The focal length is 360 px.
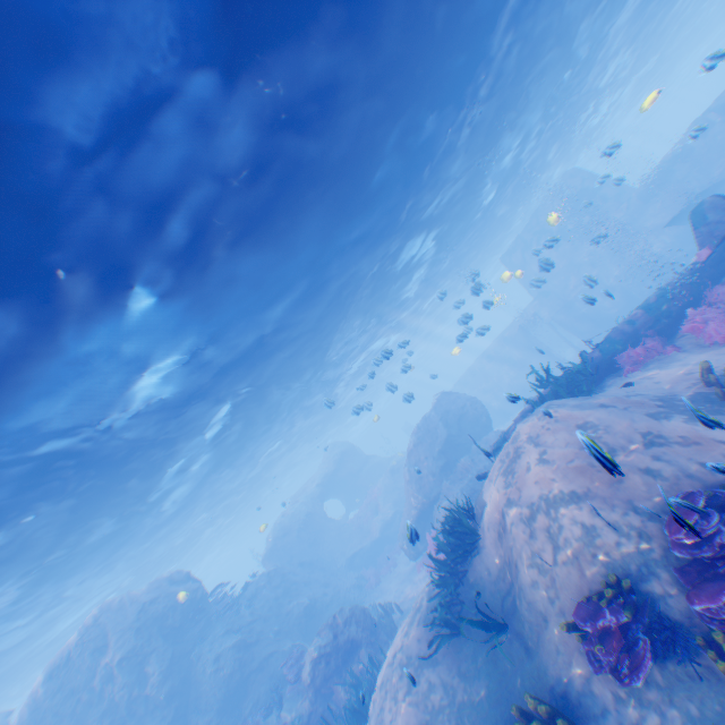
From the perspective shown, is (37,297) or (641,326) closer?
(37,297)

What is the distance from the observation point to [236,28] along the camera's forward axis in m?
6.41

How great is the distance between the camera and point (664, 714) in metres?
4.92

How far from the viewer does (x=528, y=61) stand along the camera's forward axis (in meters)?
14.9

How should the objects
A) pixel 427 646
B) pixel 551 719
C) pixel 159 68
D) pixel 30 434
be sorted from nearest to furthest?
pixel 551 719 < pixel 159 68 < pixel 427 646 < pixel 30 434

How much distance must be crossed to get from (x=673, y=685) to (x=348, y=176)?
13339 mm

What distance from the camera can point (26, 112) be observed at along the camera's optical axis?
17.2ft

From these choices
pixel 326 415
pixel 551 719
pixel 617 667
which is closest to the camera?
pixel 617 667

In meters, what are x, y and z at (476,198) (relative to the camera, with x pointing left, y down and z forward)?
(-7.11, -10.22, 22.62)

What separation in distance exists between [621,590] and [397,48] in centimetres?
1265

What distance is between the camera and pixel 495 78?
14.0 metres

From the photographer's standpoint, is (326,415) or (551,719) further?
(326,415)

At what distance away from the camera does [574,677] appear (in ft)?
19.3

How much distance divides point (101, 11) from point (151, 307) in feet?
20.0

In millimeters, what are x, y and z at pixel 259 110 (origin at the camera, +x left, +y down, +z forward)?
(2221, -5459, 7852)

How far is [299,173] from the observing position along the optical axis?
10.1m

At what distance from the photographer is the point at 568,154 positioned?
105 feet

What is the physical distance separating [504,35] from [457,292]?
1195 inches

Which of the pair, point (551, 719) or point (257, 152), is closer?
point (551, 719)

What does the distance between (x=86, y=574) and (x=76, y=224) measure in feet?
74.9

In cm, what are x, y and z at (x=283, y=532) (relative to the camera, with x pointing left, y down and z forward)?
(612, 1326, 2819)

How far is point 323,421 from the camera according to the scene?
3975 centimetres

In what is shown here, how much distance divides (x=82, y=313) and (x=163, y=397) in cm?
556
